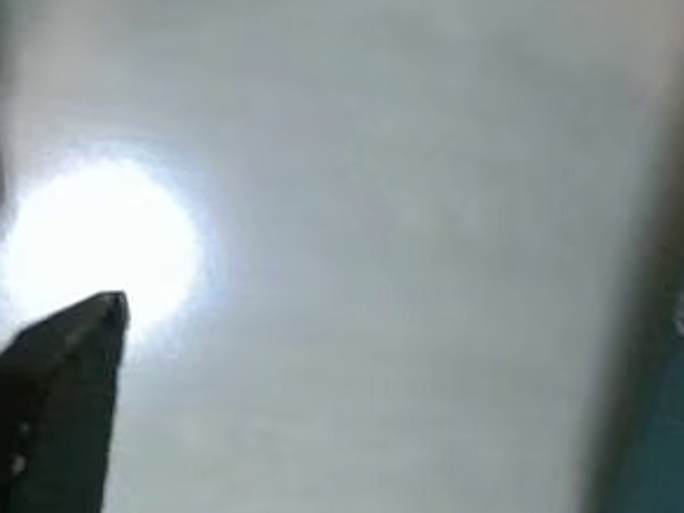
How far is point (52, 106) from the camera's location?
549 mm

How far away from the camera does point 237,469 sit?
651mm

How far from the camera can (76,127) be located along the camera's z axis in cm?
55.5

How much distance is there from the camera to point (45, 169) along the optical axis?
559mm

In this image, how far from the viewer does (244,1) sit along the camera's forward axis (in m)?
0.56

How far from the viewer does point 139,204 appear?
57.8cm

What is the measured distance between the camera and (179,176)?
0.58 metres

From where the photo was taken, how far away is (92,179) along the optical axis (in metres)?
0.57

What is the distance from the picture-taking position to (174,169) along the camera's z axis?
0.58 meters
